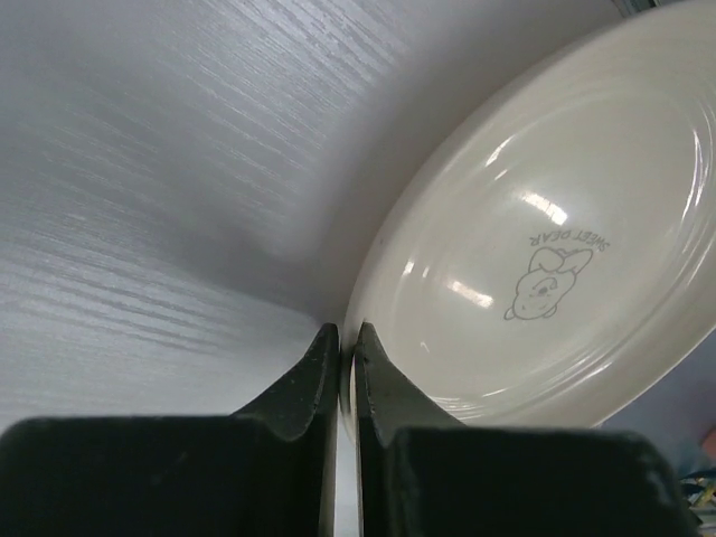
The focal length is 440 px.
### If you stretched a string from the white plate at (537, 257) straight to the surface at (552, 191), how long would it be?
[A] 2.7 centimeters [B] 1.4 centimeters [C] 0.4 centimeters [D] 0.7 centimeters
[A] 2.7 centimeters

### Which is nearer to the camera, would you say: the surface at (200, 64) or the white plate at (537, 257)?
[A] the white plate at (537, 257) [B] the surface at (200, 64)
[B] the surface at (200, 64)

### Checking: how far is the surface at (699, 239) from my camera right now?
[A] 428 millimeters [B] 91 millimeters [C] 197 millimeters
[C] 197 millimeters

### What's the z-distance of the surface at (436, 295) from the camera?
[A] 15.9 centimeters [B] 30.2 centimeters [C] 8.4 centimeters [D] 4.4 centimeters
[A] 15.9 centimeters

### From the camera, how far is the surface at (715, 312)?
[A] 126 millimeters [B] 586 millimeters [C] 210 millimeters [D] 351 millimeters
[C] 210 millimeters

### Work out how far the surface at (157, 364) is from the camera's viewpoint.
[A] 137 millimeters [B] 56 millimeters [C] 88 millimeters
[A] 137 millimeters

